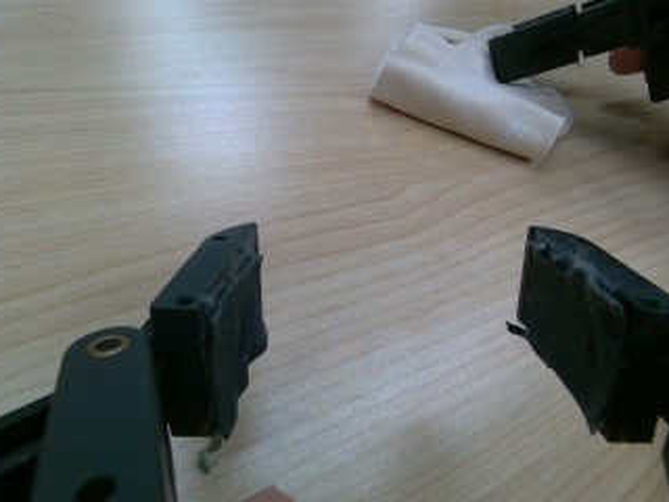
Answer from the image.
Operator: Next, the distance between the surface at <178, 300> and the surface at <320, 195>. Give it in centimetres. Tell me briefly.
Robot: The distance from the surface at <178, 300> to the surface at <320, 195> is 10.3 cm.
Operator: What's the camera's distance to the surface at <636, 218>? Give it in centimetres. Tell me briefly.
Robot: Along the camera's viewing axis, the surface at <636, 218> is 19.2 cm out.
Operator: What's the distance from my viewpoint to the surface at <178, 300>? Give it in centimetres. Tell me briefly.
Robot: The z-distance from the camera to the surface at <178, 300> is 7.0 cm.
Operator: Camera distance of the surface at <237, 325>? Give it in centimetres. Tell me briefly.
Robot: Measured from the camera, the surface at <237, 325> is 8.1 cm away.
